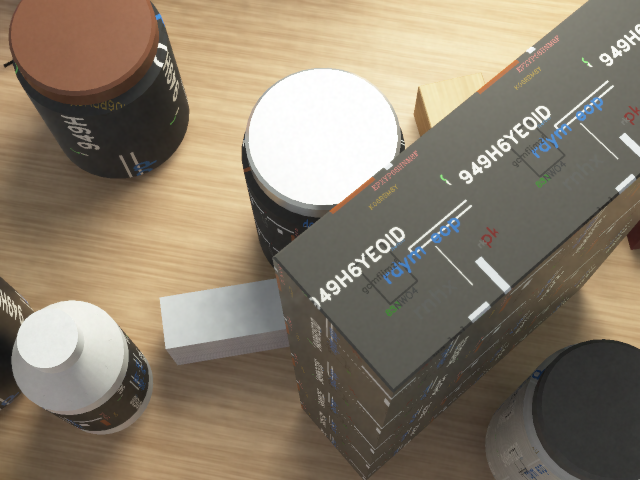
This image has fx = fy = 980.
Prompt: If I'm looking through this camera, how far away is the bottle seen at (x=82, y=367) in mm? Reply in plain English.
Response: 496mm or so.

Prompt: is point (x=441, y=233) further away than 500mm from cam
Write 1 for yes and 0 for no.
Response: 0

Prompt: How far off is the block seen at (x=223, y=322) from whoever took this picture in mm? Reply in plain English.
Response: It's 566mm away.

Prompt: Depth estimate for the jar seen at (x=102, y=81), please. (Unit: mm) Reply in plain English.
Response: About 538mm.

